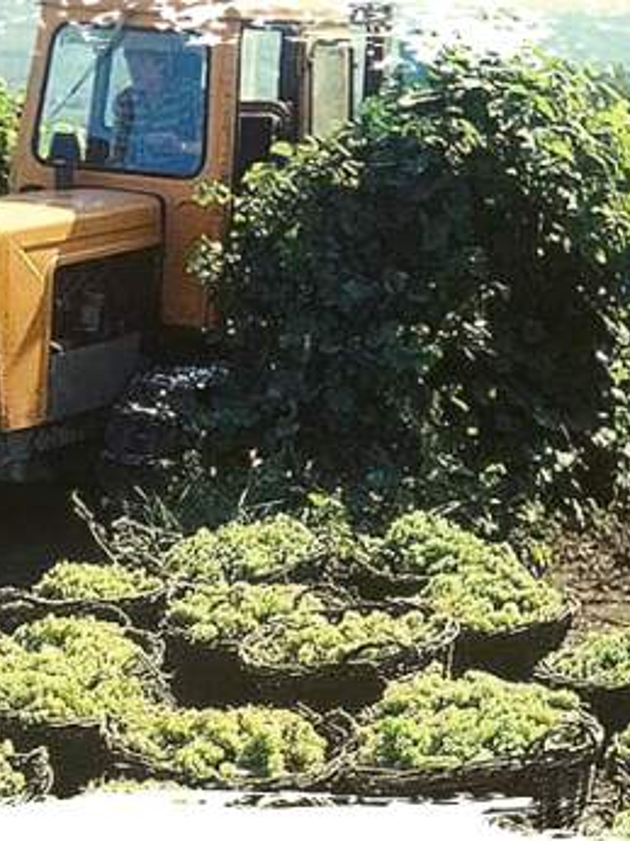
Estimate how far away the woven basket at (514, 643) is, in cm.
581.6
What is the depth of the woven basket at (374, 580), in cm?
650.8
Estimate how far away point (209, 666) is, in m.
5.742
